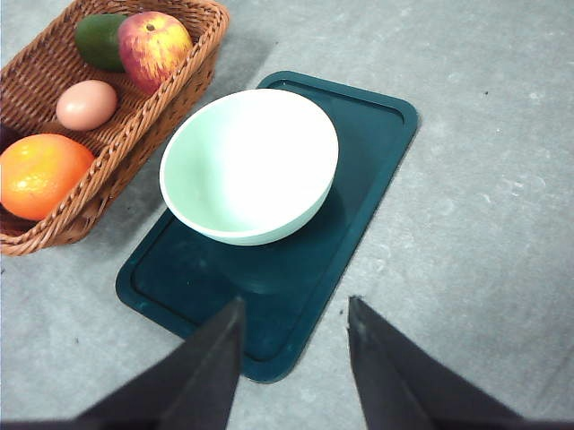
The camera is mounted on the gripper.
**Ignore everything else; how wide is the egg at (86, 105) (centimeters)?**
approx. 5.9 cm

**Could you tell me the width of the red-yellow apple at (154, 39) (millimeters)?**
approx. 66 mm

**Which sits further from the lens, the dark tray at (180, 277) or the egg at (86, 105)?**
the egg

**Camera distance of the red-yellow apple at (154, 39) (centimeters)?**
approx. 36.3 cm

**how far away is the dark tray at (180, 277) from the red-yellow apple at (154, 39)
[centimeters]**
approx. 21.2 cm

